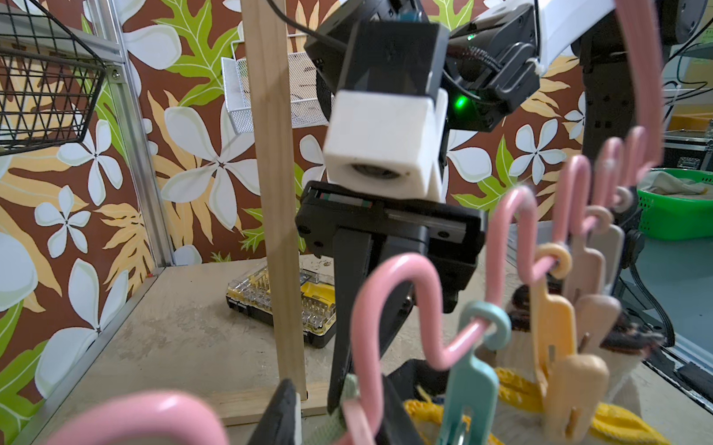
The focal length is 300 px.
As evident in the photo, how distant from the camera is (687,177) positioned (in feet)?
2.728

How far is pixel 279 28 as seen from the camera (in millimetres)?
185

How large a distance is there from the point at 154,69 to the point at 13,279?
16.13 inches

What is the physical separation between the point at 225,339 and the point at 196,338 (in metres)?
0.043

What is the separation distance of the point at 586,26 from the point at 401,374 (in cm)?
30.7

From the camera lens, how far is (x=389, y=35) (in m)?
0.093

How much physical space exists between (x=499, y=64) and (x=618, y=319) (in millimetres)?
160

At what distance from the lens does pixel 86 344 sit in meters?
0.411

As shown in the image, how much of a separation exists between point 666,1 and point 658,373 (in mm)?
386

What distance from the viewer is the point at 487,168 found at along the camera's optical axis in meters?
0.747

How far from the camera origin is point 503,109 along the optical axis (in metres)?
0.223

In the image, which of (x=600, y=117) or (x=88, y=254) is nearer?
(x=600, y=117)

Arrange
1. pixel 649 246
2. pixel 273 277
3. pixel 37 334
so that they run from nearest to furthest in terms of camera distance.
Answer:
pixel 273 277 < pixel 37 334 < pixel 649 246

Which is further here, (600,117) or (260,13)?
(600,117)

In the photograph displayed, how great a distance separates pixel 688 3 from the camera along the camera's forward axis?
0.302m

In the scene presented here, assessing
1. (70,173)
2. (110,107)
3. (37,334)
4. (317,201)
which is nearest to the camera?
(317,201)

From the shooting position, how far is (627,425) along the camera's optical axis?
118 millimetres

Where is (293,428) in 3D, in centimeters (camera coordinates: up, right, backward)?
(-5.2, -1.7, -7.8)

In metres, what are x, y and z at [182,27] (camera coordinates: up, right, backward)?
(0.339, -0.324, -0.531)

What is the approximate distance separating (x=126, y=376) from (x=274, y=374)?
187 millimetres

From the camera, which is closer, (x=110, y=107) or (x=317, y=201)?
(x=317, y=201)

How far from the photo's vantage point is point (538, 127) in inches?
28.91

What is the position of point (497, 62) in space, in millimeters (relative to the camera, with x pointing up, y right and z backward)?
(104, 96, -213)
